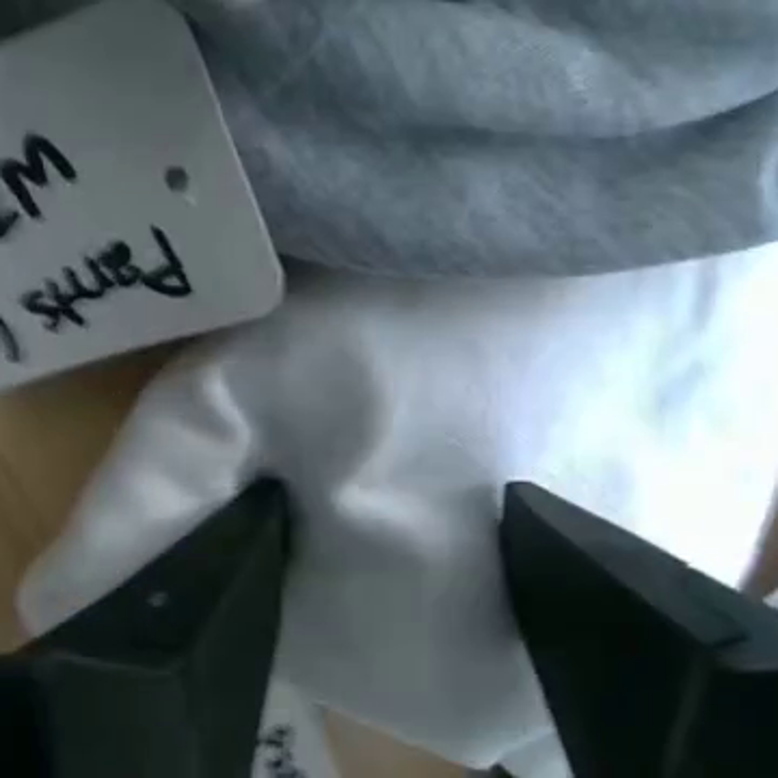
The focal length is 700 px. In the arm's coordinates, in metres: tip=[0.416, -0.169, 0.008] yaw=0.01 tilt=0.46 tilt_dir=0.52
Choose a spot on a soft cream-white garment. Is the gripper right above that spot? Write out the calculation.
Soft cream-white garment: pixel (500, 467)
Going straight down, the gripper lands at: (403, 511)
Offset right in the image ≈ 0.012 m
Offset up in the image ≈ 0.008 m
Image right, in the arm's axes = (cos(yaw), sin(yaw)) = (cos(0.01), sin(0.01)) = (1.000, 0.010)
Image up, in the arm's axes = (-sin(yaw), cos(yaw)) = (-0.010, 1.000)
Move = offset right * image right + offset up * image up = 0.012 * (1.000, 0.010) + 0.008 * (-0.010, 1.000) = (0.012, 0.008) m
New position = tip + move = (0.416, -0.169) + (0.012, 0.008) = (0.428, -0.161) m
Length of the move = sqrt(0.012^2 + 0.008^2) = 0.014 m
Lined up (within 0.02 m)? 0.014 < 0.02, so yes
